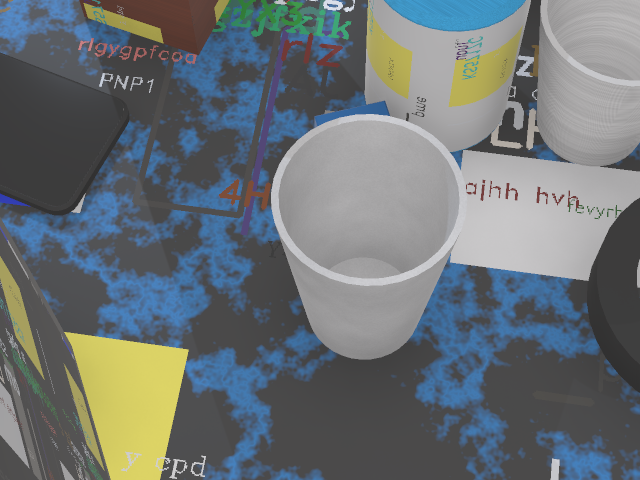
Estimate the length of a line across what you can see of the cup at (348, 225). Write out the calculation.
True size ≈ 7.4 cm
Edge pixels: (271, 190), (442, 269)
Size in the image = sqrt((442 - 271)^2 + (269 - 190)^2) = 188 px
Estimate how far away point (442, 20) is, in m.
0.494
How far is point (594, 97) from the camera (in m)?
0.519
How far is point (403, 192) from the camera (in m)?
0.507
